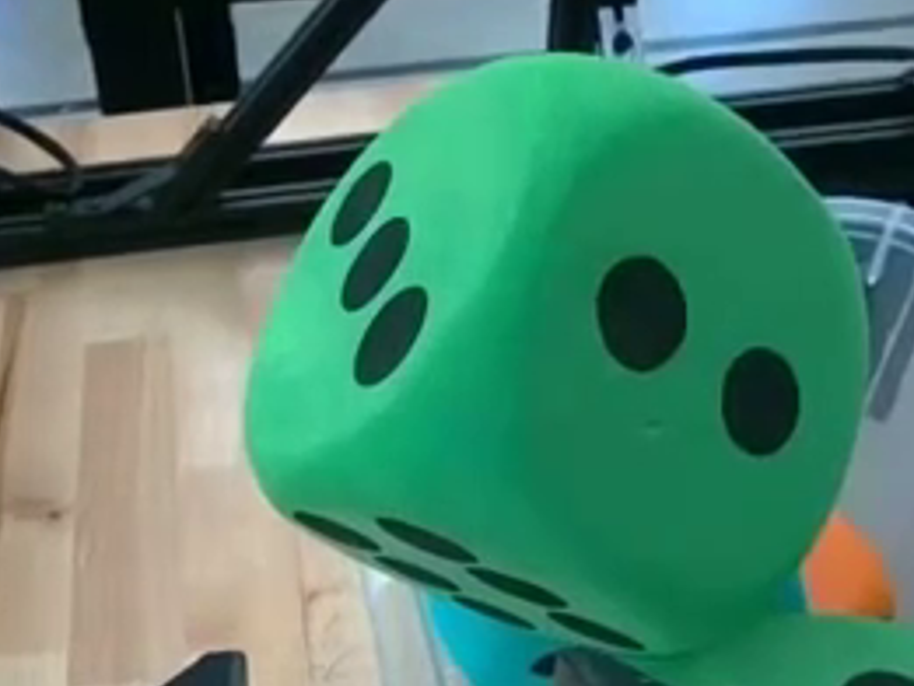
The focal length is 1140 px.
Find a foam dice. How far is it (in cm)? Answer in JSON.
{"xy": [562, 355], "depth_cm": 15.8}
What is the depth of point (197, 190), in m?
0.614
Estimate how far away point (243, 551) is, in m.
0.454
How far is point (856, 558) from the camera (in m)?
0.324
